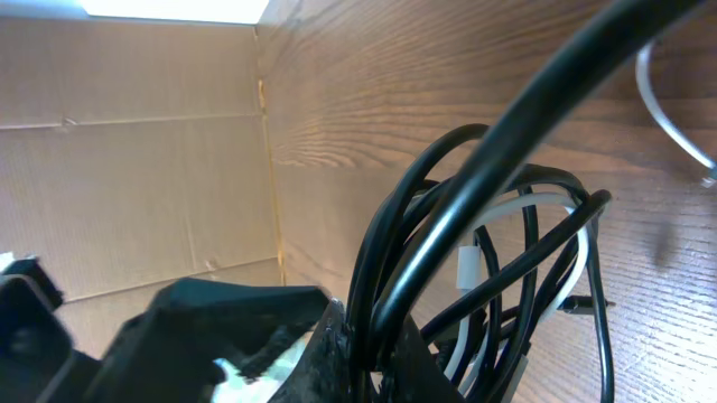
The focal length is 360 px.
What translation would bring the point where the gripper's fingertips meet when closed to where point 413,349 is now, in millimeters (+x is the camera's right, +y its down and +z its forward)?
(11, -7, -28)

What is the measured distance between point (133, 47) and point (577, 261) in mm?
960

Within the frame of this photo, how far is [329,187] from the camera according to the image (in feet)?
1.947

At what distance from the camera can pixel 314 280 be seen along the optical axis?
0.749 m

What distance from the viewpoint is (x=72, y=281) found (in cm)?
81.8

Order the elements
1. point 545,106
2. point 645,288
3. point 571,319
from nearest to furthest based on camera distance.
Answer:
point 545,106, point 645,288, point 571,319

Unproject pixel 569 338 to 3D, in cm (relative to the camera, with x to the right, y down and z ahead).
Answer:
(14.1, 9.1, 23.7)

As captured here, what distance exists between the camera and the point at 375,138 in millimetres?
434

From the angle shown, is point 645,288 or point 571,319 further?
point 571,319

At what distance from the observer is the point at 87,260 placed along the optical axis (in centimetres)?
82.6

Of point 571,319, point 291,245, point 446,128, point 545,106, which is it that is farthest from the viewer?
point 291,245

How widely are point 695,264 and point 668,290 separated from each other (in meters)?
0.019

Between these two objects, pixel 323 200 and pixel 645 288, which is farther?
pixel 323 200

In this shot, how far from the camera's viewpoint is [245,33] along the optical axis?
89.6cm

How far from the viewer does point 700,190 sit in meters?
0.165

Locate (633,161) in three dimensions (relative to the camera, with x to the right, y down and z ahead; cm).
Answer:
(14.6, -2.0, 18.8)

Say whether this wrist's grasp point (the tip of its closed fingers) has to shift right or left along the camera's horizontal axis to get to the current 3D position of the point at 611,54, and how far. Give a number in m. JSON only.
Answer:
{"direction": "right", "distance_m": 0.038}

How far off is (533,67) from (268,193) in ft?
2.680

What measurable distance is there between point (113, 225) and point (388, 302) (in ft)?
3.125

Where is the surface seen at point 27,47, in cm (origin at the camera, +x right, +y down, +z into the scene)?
(-67.7, -31.5, 74.5)

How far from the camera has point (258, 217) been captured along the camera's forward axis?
96.7cm

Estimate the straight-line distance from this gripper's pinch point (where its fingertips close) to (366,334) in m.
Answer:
0.018

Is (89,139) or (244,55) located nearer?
(89,139)

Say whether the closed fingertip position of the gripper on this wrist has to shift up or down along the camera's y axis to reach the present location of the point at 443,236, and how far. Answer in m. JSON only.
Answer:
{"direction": "up", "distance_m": 0.028}

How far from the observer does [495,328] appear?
0.147 m

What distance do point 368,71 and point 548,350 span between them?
334 millimetres

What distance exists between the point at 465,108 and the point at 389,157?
0.131m
